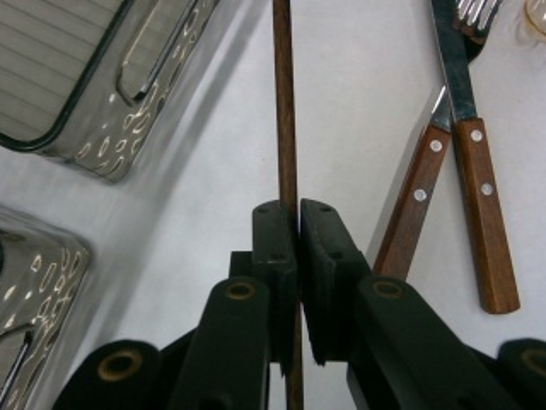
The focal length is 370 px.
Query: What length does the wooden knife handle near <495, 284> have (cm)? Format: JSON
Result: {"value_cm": 9.7}
